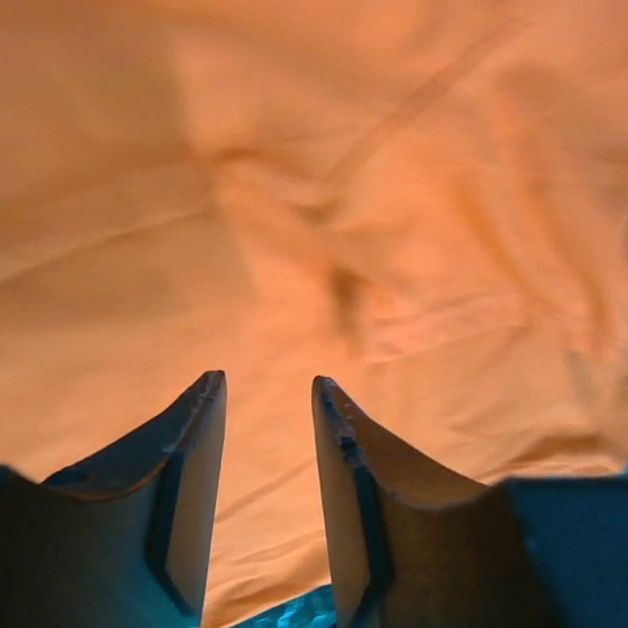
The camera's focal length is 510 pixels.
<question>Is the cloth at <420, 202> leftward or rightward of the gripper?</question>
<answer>right</answer>
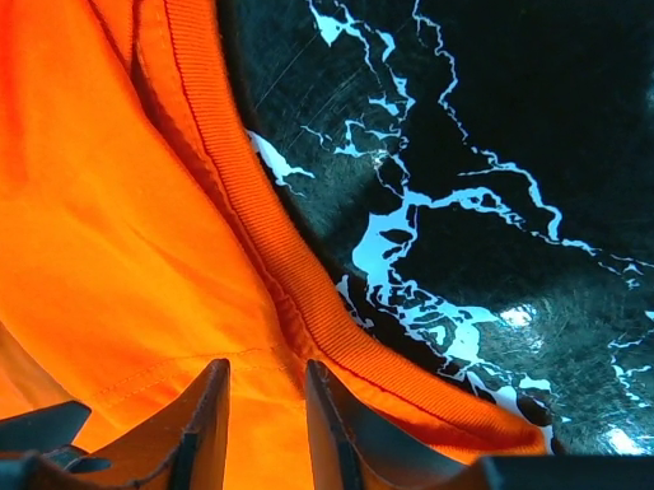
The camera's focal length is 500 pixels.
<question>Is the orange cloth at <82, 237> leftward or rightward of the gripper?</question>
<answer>left</answer>
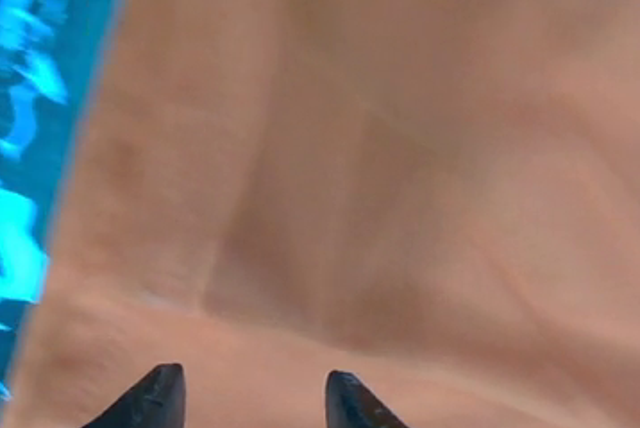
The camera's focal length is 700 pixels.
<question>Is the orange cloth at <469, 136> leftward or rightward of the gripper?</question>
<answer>right</answer>
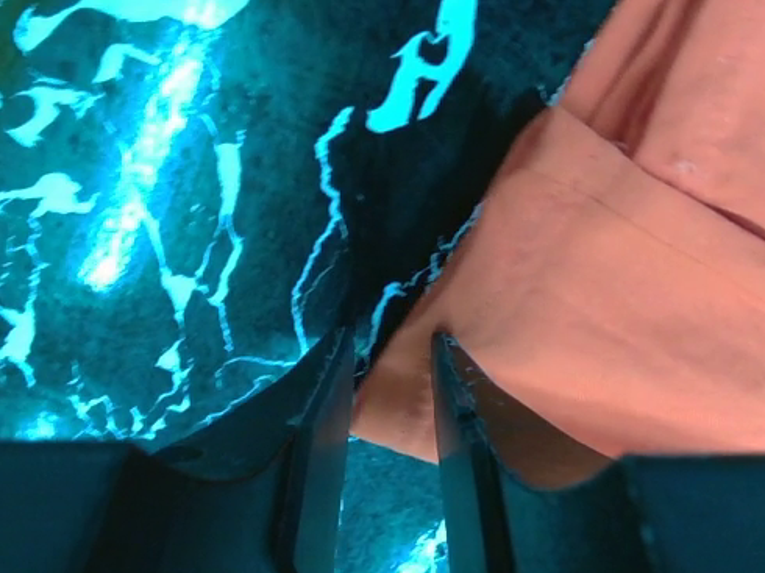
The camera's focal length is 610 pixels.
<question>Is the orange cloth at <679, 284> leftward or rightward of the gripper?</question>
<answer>right</answer>
